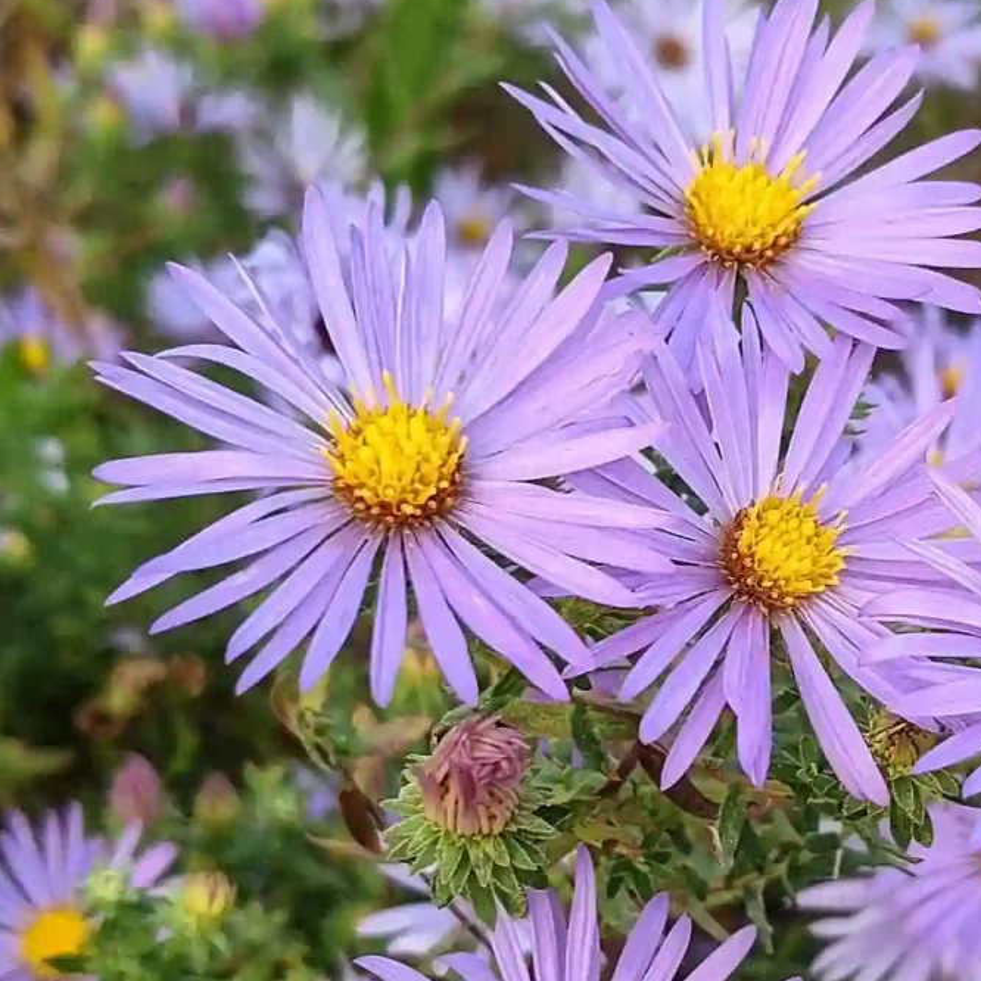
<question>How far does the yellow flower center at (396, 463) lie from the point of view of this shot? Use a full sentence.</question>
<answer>From the viewpoint of this photo, the yellow flower center at (396, 463) is 0.159 meters away.</answer>
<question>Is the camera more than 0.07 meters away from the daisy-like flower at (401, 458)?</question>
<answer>Yes</answer>
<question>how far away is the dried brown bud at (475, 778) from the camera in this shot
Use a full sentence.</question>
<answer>The z-distance from the camera to the dried brown bud at (475, 778) is 0.150 meters.</answer>
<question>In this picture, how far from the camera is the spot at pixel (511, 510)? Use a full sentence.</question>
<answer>The estimated depth of the spot at pixel (511, 510) from the camera is 0.157 meters.</answer>
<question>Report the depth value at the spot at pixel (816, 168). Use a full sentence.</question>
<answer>The camera sees the spot at pixel (816, 168) at a depth of 0.179 meters.</answer>
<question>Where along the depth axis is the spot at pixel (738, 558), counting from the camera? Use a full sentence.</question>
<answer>From where the picture was taken, the spot at pixel (738, 558) is about 0.162 meters away.</answer>
